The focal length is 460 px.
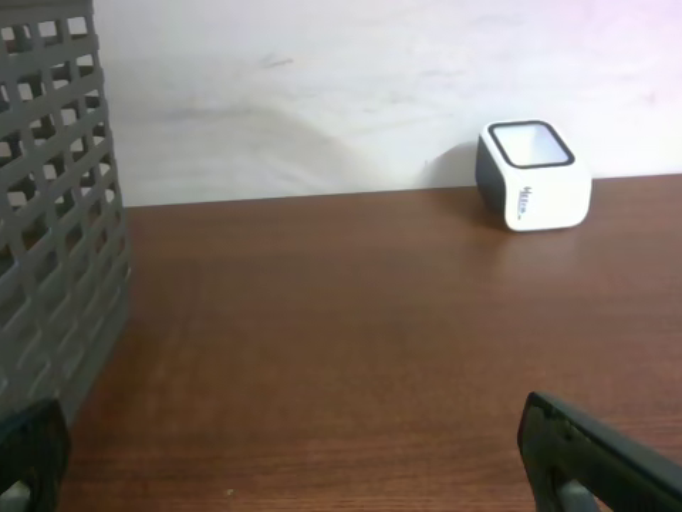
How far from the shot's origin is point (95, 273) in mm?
312

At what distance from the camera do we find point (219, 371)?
345mm

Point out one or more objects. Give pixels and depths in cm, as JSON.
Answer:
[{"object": "scanner", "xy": [533, 175], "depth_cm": 49.8}]

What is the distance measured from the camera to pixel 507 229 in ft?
1.736

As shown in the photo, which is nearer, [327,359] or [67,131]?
[67,131]

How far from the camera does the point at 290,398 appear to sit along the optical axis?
12.62 inches

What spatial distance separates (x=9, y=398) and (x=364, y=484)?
0.639ft

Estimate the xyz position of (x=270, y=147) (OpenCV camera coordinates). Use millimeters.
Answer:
(-93, -143, 603)

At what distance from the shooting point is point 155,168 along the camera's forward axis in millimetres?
607

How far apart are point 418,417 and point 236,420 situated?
12.1 centimetres

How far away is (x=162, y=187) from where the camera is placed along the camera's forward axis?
0.620 meters

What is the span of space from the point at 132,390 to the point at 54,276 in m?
0.114

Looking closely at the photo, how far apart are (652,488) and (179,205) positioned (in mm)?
628

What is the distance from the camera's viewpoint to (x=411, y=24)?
542 mm

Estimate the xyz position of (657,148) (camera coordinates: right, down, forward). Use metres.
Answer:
(0.407, -0.139, 0.634)

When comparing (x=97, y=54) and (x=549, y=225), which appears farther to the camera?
(x=549, y=225)

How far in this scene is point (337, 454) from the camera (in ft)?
0.926

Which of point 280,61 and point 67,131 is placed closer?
point 67,131
